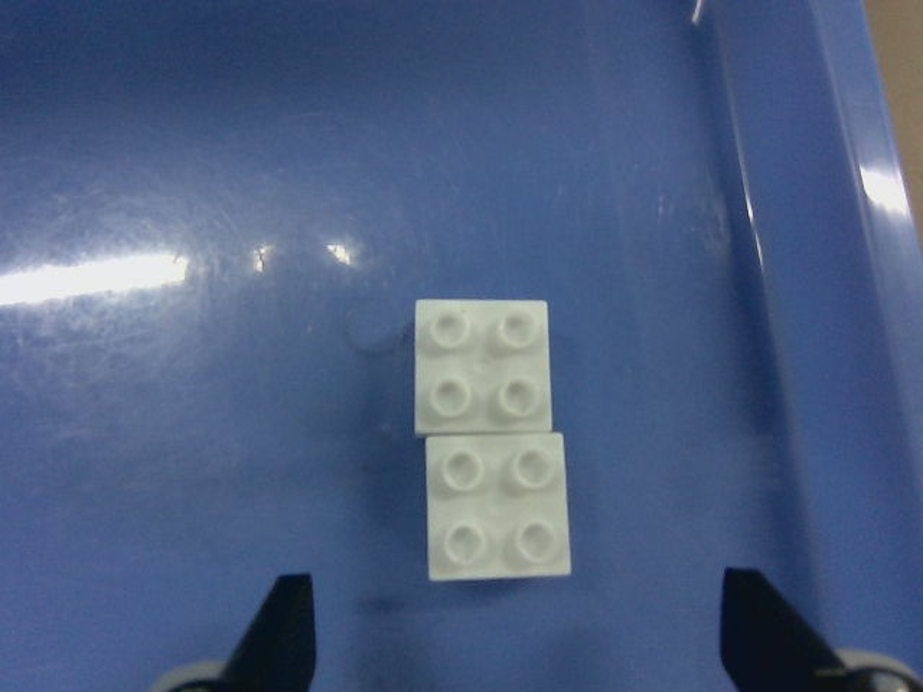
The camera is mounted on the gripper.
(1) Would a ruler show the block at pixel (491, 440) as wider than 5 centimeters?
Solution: No
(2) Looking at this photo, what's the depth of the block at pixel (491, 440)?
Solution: 15.3 centimeters
